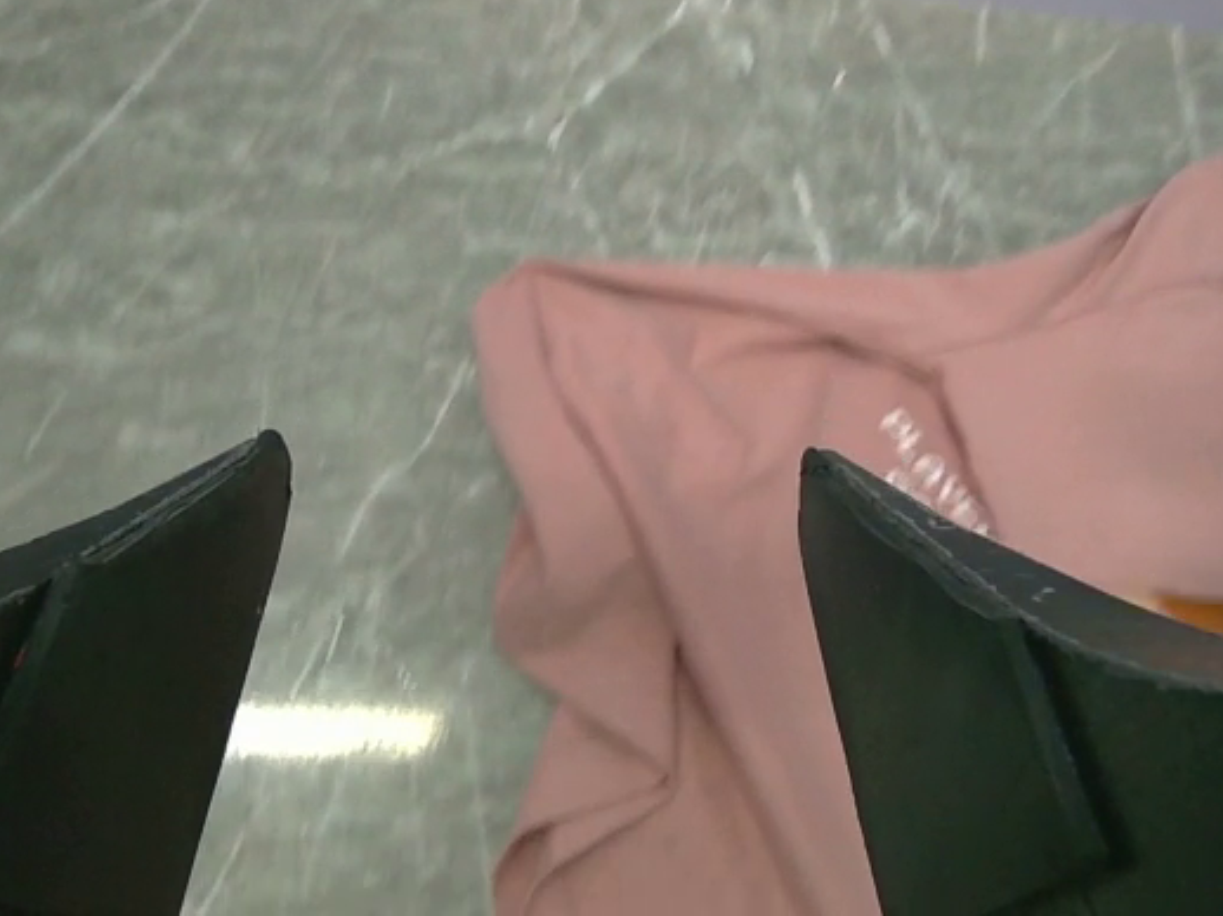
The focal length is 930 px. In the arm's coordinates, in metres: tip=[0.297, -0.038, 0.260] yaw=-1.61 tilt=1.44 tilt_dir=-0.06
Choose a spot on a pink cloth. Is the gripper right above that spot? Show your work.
Pink cloth: at (1108, 397)
Going straight down, the gripper lands at: (462, 733)
Offset right in the picture ≈ 0.324 m
Offset up in the picture ≈ 0.176 m
Picture right, in the arm's axes = (cos(yaw), sin(yaw)) = (cos(-1.61), sin(-1.61)) = (-0.039, -0.999)
Picture up, in the arm's axes = (-sin(yaw), cos(yaw)) = (0.999, -0.039)
Move = offset right × picture right + offset up × picture up = 0.324 × (-0.039, -0.999) + 0.176 × (0.999, -0.039) = (0.163, -0.331) m
Target = tip + move = (0.297, -0.038) + (0.163, -0.331) = (0.460, -0.369) m
Distance to move = √(0.163² + (-0.331)²) = 0.369 m
Lined up (within 0.02 m)? 0.369 ≥ 0.02, so no
